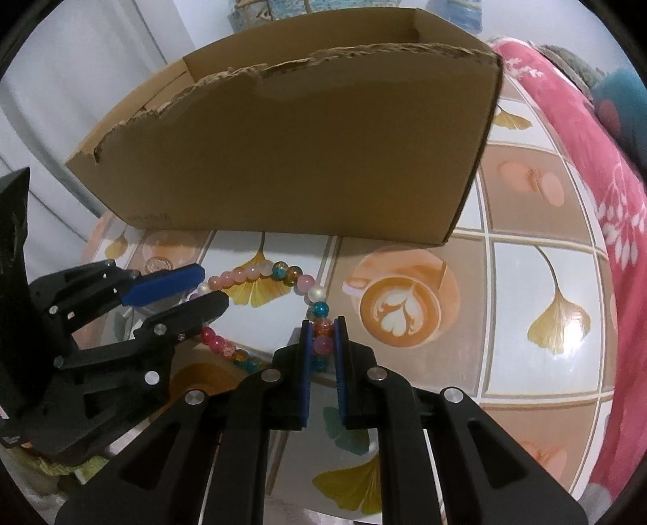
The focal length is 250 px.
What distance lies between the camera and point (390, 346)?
12.3 cm

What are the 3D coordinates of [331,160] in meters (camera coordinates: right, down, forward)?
(0.003, -0.043, 0.102)

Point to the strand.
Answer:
[253, 272]

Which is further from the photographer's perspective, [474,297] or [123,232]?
[123,232]

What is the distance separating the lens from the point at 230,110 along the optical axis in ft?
0.273

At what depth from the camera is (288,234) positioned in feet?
0.557

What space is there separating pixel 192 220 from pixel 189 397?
154mm

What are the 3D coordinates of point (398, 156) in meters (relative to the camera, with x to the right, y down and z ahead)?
(0.030, -0.042, 0.091)

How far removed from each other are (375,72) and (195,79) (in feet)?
1.010

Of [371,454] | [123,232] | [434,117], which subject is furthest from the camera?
[123,232]

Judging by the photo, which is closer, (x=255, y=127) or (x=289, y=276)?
(x=255, y=127)

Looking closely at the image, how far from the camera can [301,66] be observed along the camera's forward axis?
0.063m

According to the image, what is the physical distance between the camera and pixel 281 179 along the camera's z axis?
0.393 ft

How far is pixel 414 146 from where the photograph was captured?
0.277 ft

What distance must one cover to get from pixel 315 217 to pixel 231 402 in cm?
11.1

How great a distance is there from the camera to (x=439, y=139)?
0.078m

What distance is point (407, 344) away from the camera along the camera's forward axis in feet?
0.397

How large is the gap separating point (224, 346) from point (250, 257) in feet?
0.213
